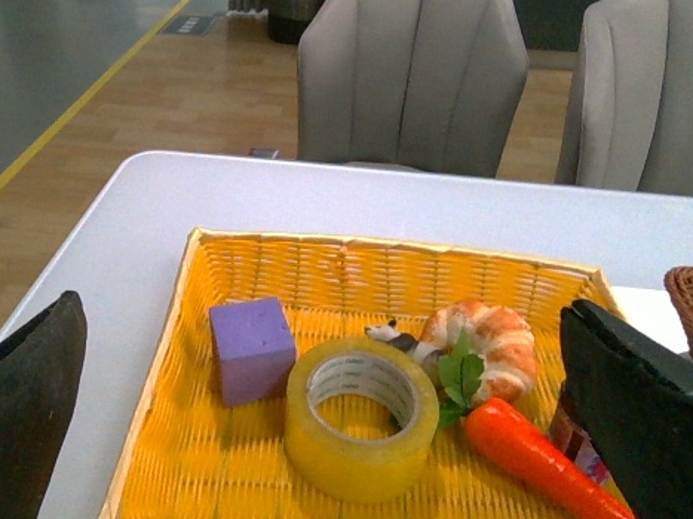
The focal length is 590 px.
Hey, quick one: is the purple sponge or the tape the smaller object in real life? the purple sponge
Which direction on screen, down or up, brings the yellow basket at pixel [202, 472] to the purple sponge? up
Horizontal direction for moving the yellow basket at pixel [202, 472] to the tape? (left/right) right
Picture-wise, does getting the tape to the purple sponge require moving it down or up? up
